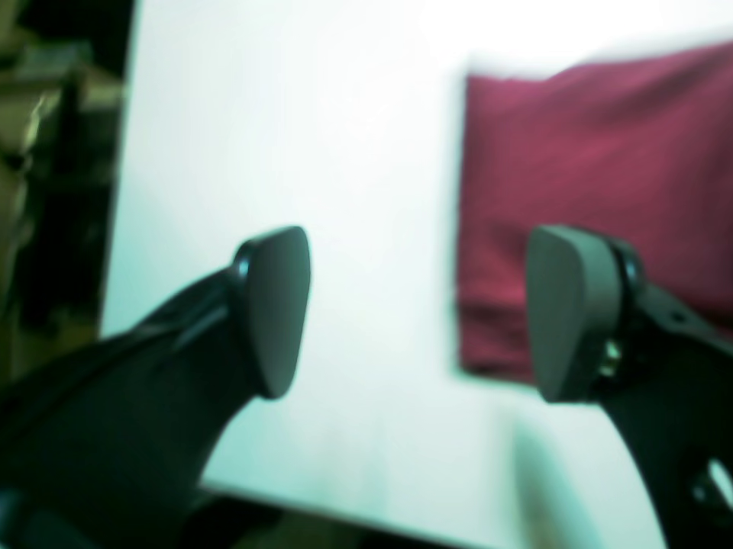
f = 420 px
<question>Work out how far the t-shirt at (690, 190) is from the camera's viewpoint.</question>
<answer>0.161 meters</answer>
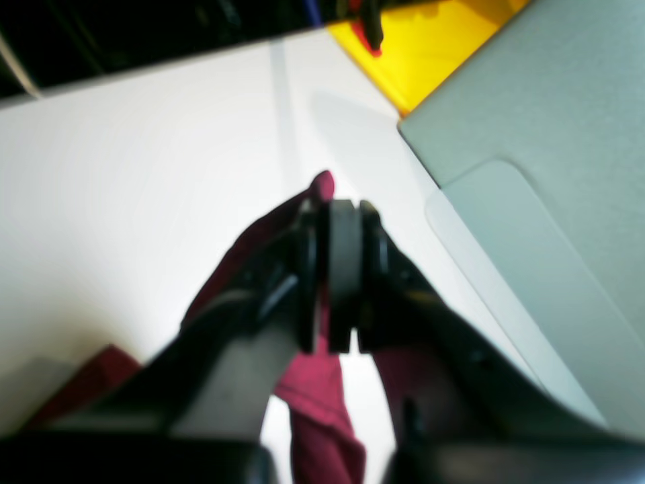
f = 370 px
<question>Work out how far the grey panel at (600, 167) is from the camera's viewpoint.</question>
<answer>0.352 meters</answer>
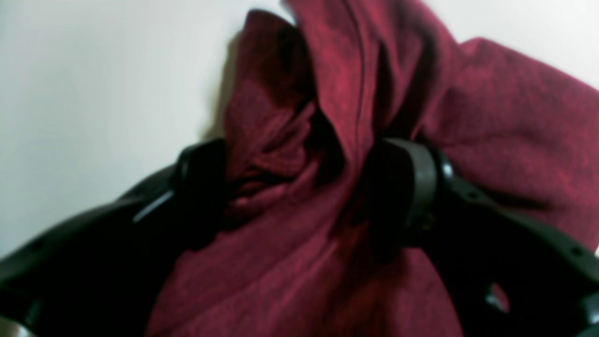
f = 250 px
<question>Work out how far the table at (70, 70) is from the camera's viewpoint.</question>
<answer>0.101 meters</answer>
